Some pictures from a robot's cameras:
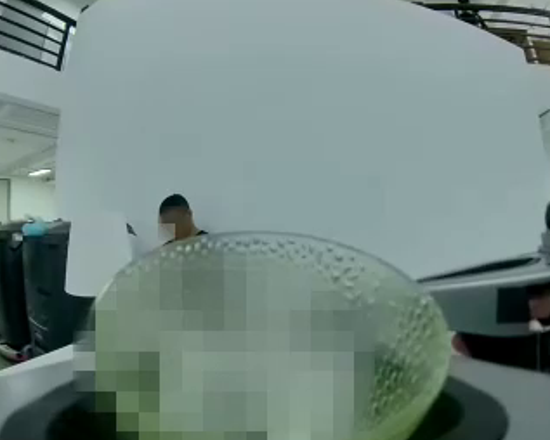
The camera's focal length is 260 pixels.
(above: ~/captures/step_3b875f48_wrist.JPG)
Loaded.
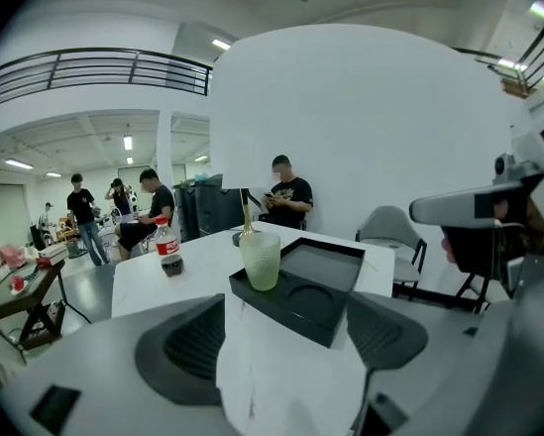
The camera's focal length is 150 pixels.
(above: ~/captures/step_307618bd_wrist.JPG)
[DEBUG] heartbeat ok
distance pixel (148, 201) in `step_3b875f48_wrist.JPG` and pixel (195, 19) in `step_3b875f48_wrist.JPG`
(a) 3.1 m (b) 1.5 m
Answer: b
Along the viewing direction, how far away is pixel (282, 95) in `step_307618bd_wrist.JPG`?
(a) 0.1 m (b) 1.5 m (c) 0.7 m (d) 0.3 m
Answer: b
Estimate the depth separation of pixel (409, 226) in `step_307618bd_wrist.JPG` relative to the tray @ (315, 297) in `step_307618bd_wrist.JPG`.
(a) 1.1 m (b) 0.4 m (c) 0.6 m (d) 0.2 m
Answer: c
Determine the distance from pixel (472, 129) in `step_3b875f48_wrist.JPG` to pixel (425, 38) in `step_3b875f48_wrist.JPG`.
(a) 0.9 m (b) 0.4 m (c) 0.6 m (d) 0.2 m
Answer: c
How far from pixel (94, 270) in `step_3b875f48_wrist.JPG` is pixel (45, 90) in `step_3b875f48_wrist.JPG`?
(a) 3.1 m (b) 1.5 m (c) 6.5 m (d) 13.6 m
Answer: a
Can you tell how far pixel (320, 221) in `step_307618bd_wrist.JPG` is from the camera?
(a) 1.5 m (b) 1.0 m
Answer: a
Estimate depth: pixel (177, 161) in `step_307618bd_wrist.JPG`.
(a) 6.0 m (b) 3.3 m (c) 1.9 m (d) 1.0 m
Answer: a
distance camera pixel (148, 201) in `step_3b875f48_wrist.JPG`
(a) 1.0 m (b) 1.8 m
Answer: b
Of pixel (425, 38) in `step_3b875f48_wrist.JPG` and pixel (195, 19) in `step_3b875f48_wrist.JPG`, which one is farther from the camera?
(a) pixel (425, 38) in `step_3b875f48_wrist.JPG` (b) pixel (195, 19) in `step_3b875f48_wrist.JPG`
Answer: b
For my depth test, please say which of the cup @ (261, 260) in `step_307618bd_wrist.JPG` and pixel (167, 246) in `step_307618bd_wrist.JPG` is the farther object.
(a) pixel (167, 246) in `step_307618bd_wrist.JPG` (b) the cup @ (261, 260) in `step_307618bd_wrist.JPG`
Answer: a
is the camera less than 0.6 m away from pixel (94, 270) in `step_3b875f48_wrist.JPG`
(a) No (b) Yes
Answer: b
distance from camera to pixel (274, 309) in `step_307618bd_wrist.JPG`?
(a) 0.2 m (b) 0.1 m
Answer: a
